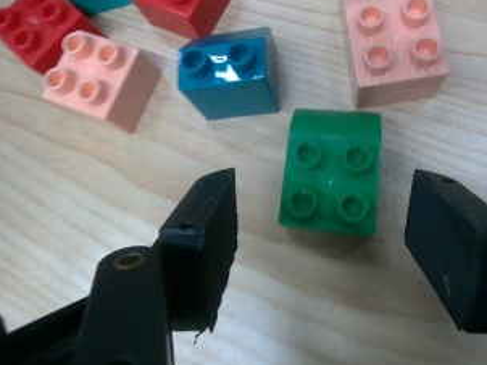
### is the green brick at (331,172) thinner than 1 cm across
no

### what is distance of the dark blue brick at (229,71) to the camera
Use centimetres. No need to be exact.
12 cm

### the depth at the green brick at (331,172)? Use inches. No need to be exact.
5 in

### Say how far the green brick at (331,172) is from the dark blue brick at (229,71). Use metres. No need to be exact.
0.05 m

